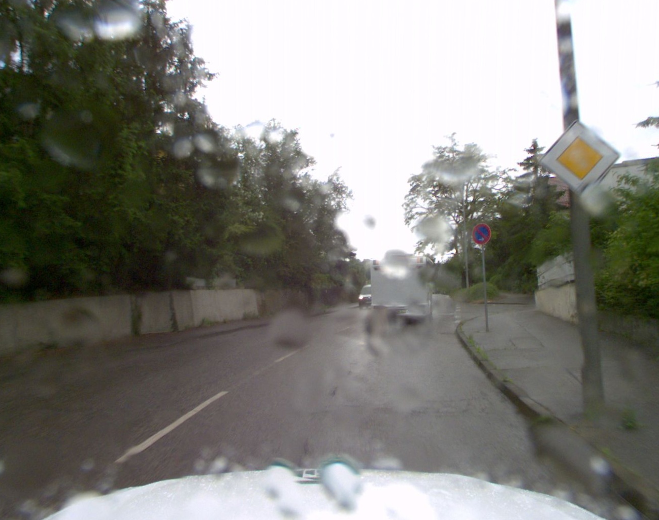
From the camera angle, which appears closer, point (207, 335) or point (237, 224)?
point (207, 335)

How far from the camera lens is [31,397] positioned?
22.9 ft

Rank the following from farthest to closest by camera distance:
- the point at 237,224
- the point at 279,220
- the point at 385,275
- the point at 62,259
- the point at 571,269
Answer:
1. the point at 279,220
2. the point at 237,224
3. the point at 385,275
4. the point at 571,269
5. the point at 62,259

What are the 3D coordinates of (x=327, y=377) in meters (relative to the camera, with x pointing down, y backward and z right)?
(1.97, -8.25, -0.07)

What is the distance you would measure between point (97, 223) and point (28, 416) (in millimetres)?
6421

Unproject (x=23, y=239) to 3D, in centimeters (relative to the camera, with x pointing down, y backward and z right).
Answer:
(-42, -1022, -655)

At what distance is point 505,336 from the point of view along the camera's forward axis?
12266mm

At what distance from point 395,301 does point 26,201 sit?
1299 cm

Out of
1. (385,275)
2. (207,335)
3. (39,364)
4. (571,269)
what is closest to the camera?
(39,364)

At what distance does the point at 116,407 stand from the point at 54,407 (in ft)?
2.83

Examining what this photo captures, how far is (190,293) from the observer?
19.2 m

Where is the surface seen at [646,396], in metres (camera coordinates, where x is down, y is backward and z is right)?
(1.57, -5.84, 3.66)

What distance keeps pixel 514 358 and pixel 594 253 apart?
6.03 metres

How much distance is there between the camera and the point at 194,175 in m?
17.9

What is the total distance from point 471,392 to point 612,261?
20.2 feet

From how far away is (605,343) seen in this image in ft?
33.3

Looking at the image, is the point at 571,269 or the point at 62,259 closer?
the point at 62,259

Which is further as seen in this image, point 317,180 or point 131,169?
point 317,180

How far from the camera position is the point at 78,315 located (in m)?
13.0

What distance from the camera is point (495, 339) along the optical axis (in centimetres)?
1178

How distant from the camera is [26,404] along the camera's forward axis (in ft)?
21.4

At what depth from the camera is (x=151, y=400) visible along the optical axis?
671 centimetres

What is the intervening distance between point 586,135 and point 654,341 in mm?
6073
